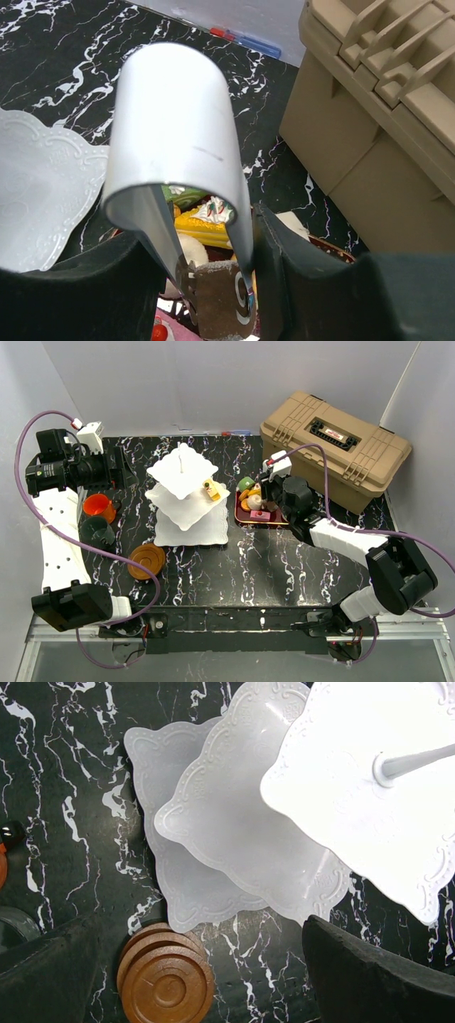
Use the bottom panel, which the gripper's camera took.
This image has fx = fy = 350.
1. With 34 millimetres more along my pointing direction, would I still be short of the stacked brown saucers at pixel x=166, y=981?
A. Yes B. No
A
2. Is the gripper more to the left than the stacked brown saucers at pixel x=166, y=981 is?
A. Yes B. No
B
